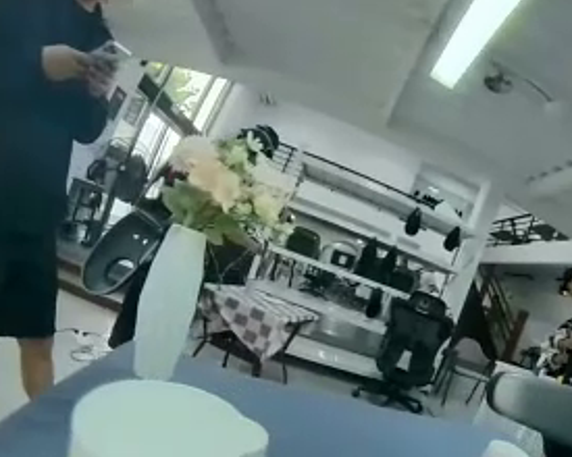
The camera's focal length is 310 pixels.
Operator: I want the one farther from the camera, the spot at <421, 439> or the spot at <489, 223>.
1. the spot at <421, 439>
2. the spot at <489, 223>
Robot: 2.
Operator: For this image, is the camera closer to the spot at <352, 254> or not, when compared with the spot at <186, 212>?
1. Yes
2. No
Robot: 2.
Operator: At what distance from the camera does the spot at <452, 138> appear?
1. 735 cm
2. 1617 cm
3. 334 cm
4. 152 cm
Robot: 3.
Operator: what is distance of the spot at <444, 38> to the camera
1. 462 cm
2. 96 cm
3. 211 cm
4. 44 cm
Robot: 3.
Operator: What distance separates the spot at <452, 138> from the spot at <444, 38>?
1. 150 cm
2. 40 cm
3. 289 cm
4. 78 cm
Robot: 1.
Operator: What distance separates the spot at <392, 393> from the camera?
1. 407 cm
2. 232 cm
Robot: 2.
